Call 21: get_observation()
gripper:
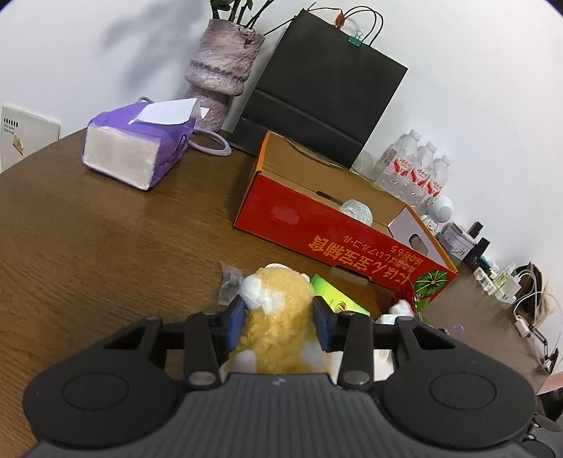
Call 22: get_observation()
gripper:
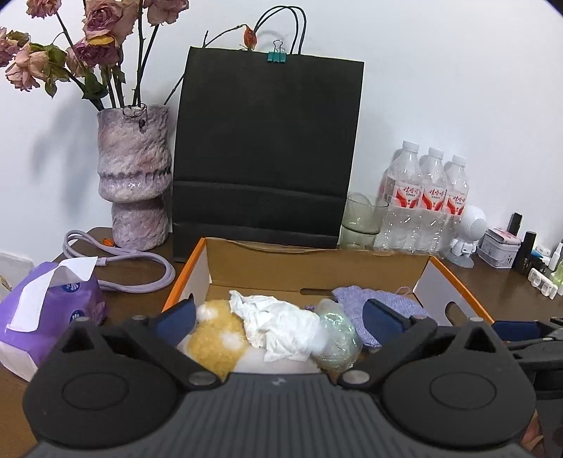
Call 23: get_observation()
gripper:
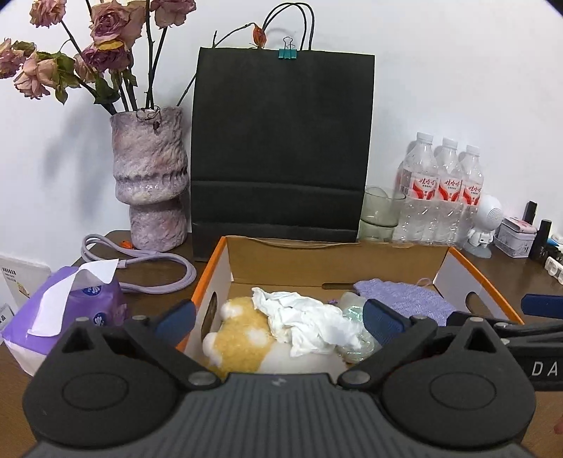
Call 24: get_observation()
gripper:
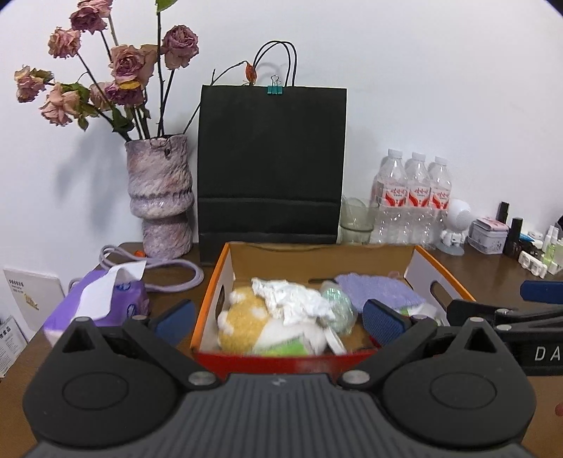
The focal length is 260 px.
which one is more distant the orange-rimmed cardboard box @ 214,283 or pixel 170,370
Comparing the orange-rimmed cardboard box @ 214,283 with pixel 170,370, the object at greater depth is the orange-rimmed cardboard box @ 214,283.
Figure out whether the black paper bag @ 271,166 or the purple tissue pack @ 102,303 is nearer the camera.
Comparing the purple tissue pack @ 102,303 and the black paper bag @ 271,166, the smaller distance from the camera belongs to the purple tissue pack.
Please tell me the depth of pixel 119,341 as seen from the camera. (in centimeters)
The range from the camera to pixel 119,341 is 7.8 centimeters.
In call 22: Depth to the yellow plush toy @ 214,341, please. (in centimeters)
The yellow plush toy @ 214,341 sits 19.3 centimeters from the camera.
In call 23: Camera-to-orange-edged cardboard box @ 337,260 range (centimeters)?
In camera coordinates, the orange-edged cardboard box @ 337,260 has a depth of 34.5 centimeters.
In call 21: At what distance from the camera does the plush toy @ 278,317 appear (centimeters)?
The camera is separated from the plush toy @ 278,317 by 12.5 centimeters.
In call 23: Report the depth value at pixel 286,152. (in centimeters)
The image puts pixel 286,152 at a depth of 35.6 centimeters.
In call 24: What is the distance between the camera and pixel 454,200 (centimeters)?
Relative to the camera, pixel 454,200 sits at a depth of 54.7 centimeters.
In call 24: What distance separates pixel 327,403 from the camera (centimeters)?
Along the camera's viewing axis, pixel 327,403 is 4.9 centimeters out.
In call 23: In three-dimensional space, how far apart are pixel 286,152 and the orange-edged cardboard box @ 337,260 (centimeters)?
From pixel 286,152 to the orange-edged cardboard box @ 337,260 it is 16.5 centimeters.
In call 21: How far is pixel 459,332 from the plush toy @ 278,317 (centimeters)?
The segment joining pixel 459,332 and the plush toy @ 278,317 has a length of 40.0 centimeters.
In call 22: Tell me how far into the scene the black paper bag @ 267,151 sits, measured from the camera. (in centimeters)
The distance between the lens and the black paper bag @ 267,151 is 35.4 centimeters.
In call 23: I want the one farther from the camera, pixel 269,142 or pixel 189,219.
Comparing pixel 269,142 with pixel 189,219, the object at greater depth is pixel 189,219.
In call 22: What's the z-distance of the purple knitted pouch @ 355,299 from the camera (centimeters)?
The range from the camera to the purple knitted pouch @ 355,299 is 31.1 centimeters.
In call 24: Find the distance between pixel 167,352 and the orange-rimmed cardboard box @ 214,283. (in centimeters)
From pixel 167,352 to the orange-rimmed cardboard box @ 214,283 it is 24.1 centimeters.
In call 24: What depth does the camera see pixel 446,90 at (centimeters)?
The estimated depth of pixel 446,90 from the camera is 47.5 centimeters.
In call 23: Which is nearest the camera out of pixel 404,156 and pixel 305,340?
Between pixel 404,156 and pixel 305,340, the lens is nearest to pixel 305,340.
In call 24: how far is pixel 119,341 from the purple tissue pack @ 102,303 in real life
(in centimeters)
The estimated distance from pixel 119,341 to the purple tissue pack @ 102,303 is 19.4 centimeters.
